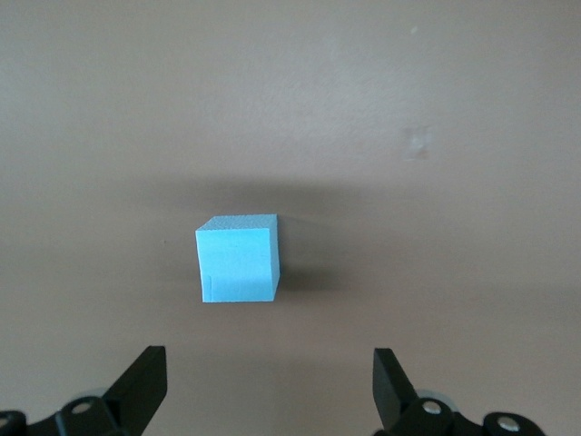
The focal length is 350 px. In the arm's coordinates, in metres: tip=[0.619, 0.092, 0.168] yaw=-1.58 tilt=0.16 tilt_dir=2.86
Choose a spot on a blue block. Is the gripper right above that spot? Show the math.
Blue block: pixel (237, 244)
Spot straight below the gripper: (290, 241)
Offset right in the picture ≈ -0.040 m
Offset up in the picture ≈ 0.015 m
Picture right, in the arm's axes = (cos(yaw), sin(yaw)) = (cos(-1.58), sin(-1.58)) = (-0.009, -1.000)
Picture up, in the arm's axes = (-sin(yaw), cos(yaw)) = (1.000, -0.009)
Move = offset right × picture right + offset up × picture up = -0.040 × (-0.009, -1.000) + 0.015 × (1.000, -0.009) = (0.015, 0.040) m
New position = tip + move = (0.619, 0.092) + (0.015, 0.040) = (0.634, 0.132) m
Distance to move = √(0.015² + 0.040²) = 0.043 m
Lined up (within 0.02 m)? 0.043 ≥ 0.02, so no
